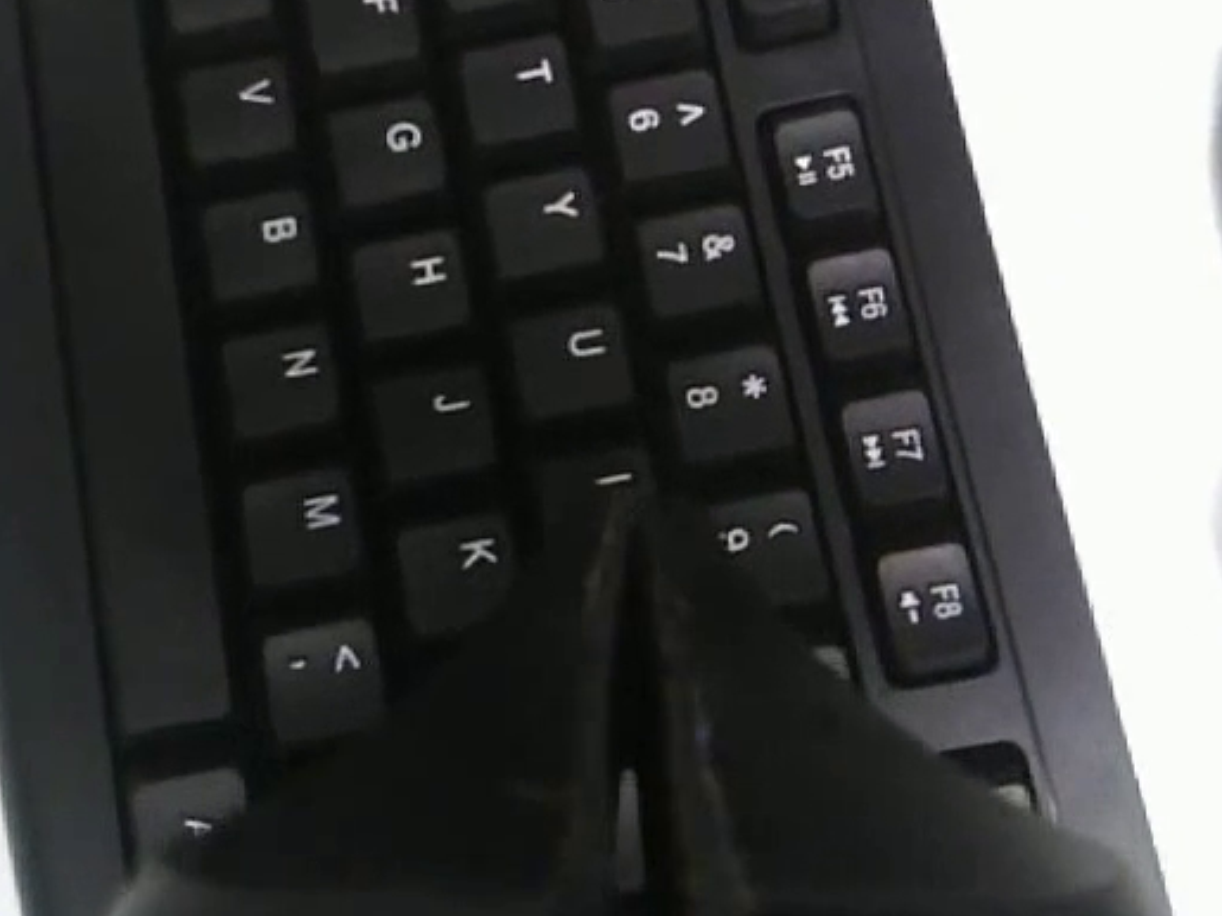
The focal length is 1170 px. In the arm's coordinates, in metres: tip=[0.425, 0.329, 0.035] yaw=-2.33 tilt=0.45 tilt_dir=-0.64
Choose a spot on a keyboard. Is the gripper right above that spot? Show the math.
Keyboard: at (433, 169)
Spot straight below the gripper: (638, 599)
Error right in the image ~ -0.029 m
Error up in the image ~ 0.055 m
Image right, in the arm's axes = (cos(yaw), sin(yaw)) = (cos(-2.33), sin(-2.33)) = (-0.688, -0.725)
Image up, in the arm's axes = (-sin(yaw), cos(yaw)) = (0.725, -0.688)
Move = error right * image right + error up * image up = -0.029 * (-0.688, -0.725) + 0.055 * (0.725, -0.688) = (0.060, -0.017) m
New position = tip + move = (0.425, 0.329) + (0.060, -0.017) = (0.485, 0.312) m
Length of the move = sqrt(0.060**2 + (-0.017)**2) = 0.062 m
Lined up (within 0.02 m)? 0.062 >= 0.02, so no
